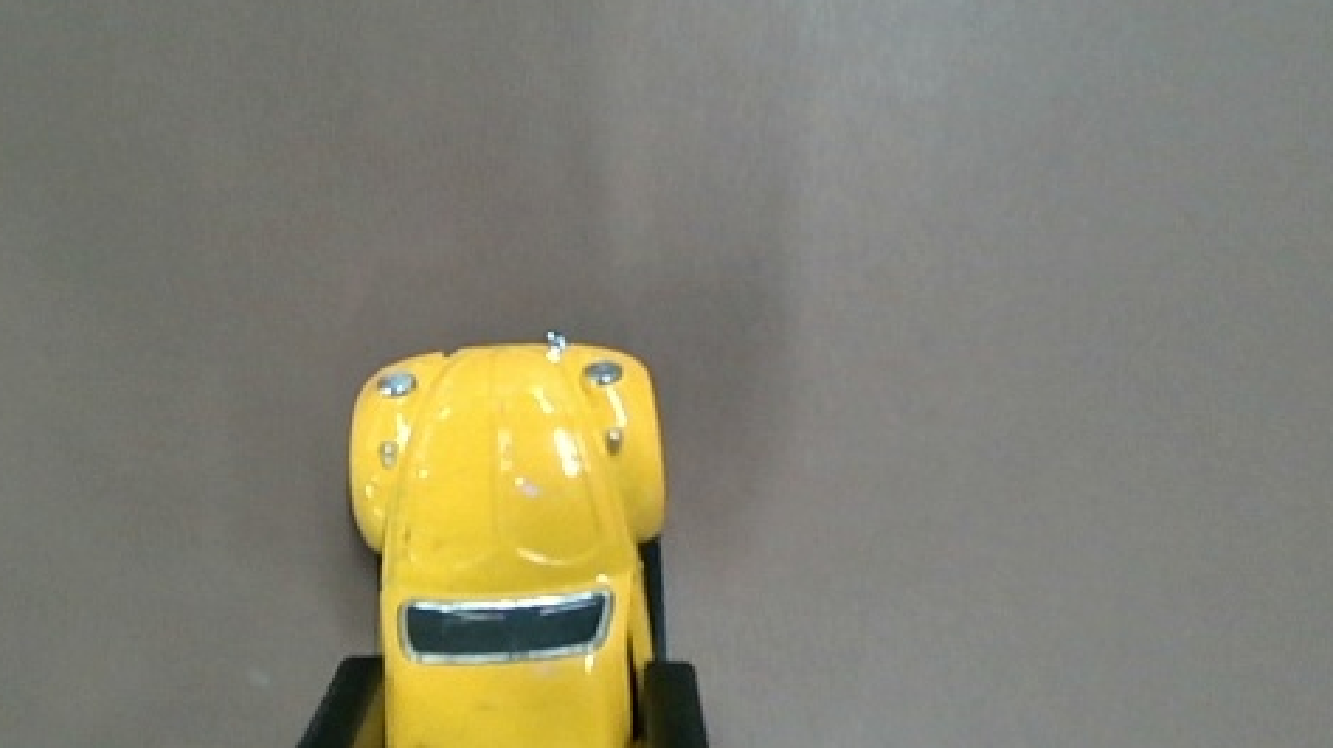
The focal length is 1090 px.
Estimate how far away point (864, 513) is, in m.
0.176
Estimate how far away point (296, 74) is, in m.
0.175
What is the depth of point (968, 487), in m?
0.175
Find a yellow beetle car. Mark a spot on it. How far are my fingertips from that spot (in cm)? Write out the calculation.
Where the fingertips would meet: pixel (523, 723), depth ≈ 16.4 cm
Yellow beetle car: pixel (504, 462), depth ≈ 14.7 cm
Forward = object depth − fingertip depth = 14.7 − 16.4 = -1.7 cm
Right of the fingertips ≈ -0.1 cm
Down from the fingertips ≈ -4.2 cm
Total distance = √(forward² + right² + down²) = √((-1.7)² + (-0.1)² + (-4.2)²) = 4.5 cm
